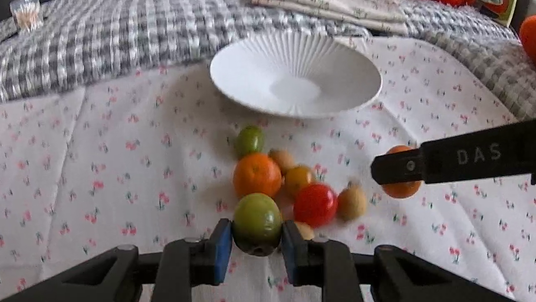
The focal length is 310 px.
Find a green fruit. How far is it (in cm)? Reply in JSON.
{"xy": [257, 218], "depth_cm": 14.3}
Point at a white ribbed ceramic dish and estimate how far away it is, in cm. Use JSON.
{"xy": [292, 75], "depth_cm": 41.9}
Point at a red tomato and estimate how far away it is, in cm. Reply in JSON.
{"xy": [314, 207], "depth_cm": 23.7}
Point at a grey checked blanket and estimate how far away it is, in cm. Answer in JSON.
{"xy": [104, 32], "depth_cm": 42.5}
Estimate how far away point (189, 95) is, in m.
0.388
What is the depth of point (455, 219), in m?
0.247
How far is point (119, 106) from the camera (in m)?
0.378
